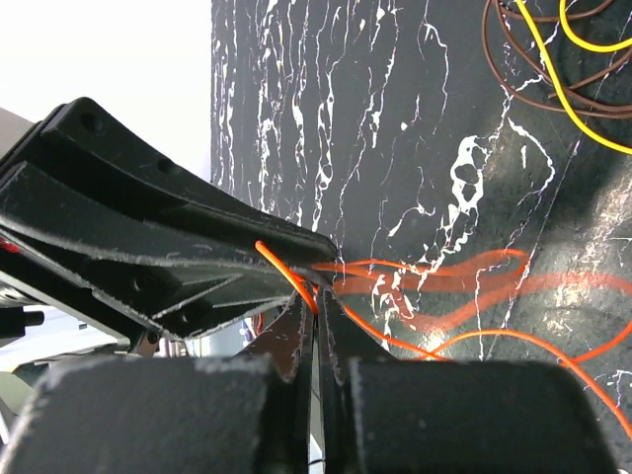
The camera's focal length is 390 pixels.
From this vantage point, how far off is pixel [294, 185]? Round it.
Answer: 42 centimeters, roughly.
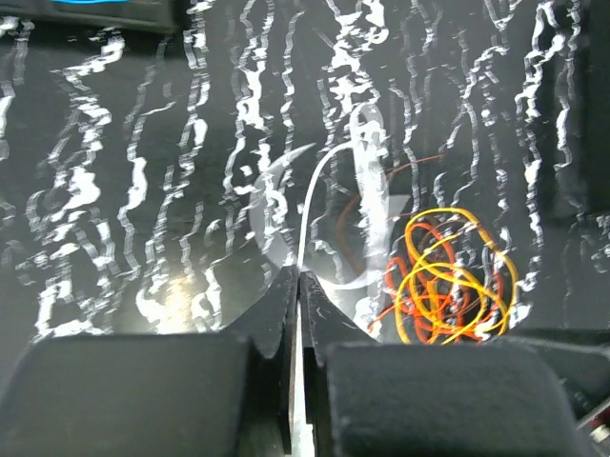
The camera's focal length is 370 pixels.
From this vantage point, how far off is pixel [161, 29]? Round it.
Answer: 37 centimeters, roughly.
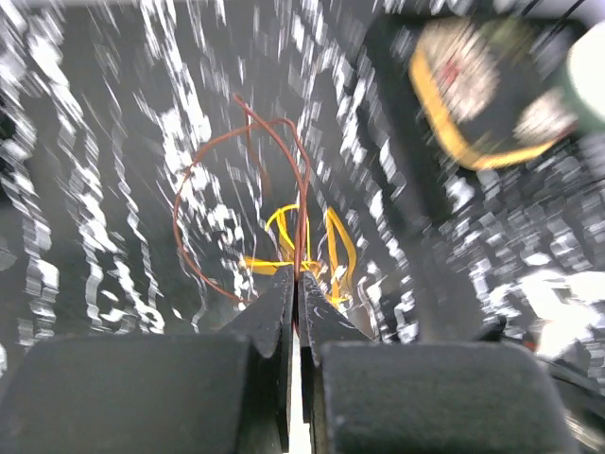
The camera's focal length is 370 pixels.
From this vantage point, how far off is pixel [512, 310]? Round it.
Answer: 48 centimeters, roughly.
